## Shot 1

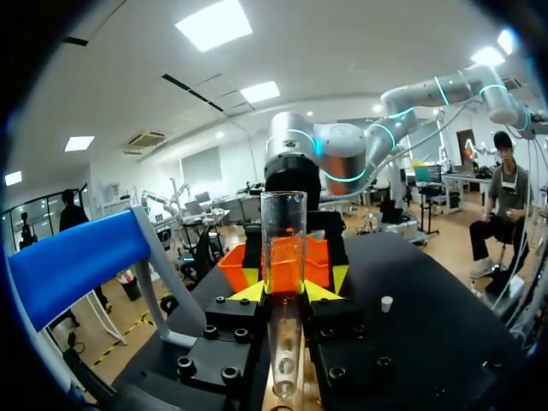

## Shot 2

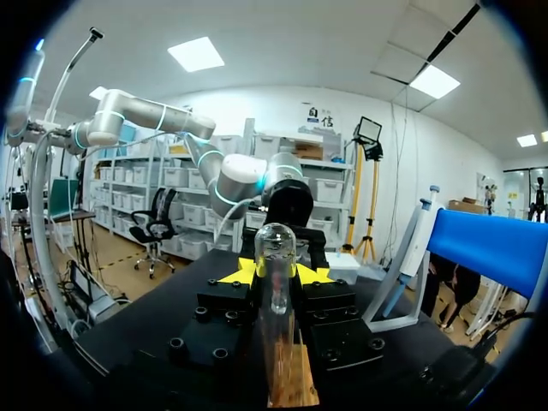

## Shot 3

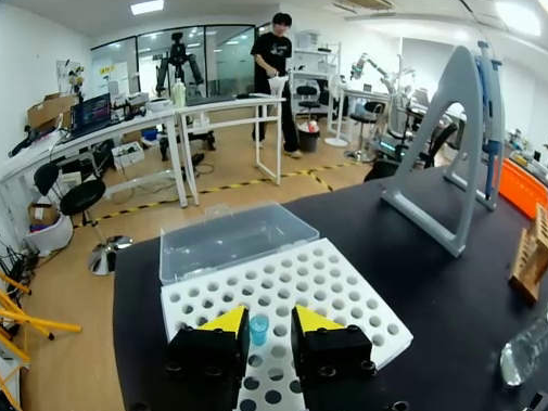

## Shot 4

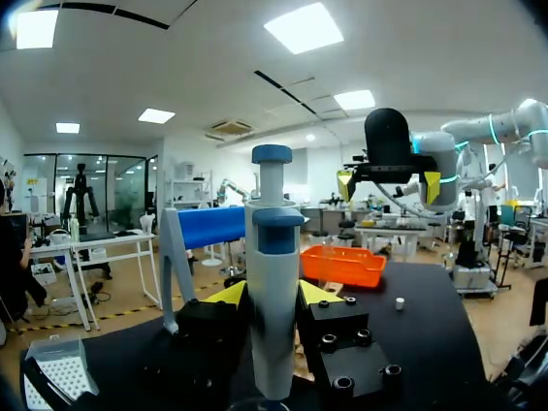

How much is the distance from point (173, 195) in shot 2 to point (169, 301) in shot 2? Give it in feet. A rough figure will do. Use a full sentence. A string stretched from point (173, 195) in shot 2 to point (169, 301) in shot 2 would measure 5 feet.
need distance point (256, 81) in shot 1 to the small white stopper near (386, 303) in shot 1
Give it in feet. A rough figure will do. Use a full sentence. The direct distance between point (256, 81) in shot 1 and the small white stopper near (386, 303) in shot 1 works out to 10 feet.
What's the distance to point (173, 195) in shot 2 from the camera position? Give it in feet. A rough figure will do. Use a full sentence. From where the picture was taken, point (173, 195) in shot 2 is about 6 feet away.
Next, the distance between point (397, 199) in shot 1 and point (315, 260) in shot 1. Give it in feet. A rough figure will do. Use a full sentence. Between point (397, 199) in shot 1 and point (315, 260) in shot 1, the distance is 7 feet.
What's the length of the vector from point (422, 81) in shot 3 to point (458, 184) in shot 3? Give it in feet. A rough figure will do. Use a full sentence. Point (458, 184) in shot 3 lies at a distance from point (422, 81) in shot 3 of about 20 feet.
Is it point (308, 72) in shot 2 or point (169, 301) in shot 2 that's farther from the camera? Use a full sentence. Between point (169, 301) in shot 2 and point (308, 72) in shot 2, the one that lies farther from the camera is point (308, 72) in shot 2.
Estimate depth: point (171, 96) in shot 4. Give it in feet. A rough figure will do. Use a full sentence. Along the camera's viewing axis, point (171, 96) in shot 4 is 8 feet out.
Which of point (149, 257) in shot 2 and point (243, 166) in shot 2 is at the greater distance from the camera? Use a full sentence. For point (149, 257) in shot 2 versus point (243, 166) in shot 2, the deeper object is point (149, 257) in shot 2.
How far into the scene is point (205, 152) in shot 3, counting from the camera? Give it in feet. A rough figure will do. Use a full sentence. Measured from the camera, point (205, 152) in shot 3 is 9 feet away.
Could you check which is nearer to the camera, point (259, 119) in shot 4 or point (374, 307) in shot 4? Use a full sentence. Between point (259, 119) in shot 4 and point (374, 307) in shot 4, the one that comes first in depth is point (374, 307) in shot 4.
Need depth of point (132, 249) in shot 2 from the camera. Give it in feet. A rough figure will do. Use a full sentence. In camera coordinates, point (132, 249) in shot 2 has a depth of 6 feet.
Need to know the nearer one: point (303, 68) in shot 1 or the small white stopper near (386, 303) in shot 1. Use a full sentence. The nearer to the camera, of point (303, 68) in shot 1 and the small white stopper near (386, 303) in shot 1, is the small white stopper near (386, 303) in shot 1.
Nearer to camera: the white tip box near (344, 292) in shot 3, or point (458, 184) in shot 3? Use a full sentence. Weighing the white tip box near (344, 292) in shot 3 against point (458, 184) in shot 3 for camera distance, the nearer is the white tip box near (344, 292) in shot 3.
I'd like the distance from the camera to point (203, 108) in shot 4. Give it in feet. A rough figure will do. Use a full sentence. The camera sees point (203, 108) in shot 4 at a depth of 10 feet.
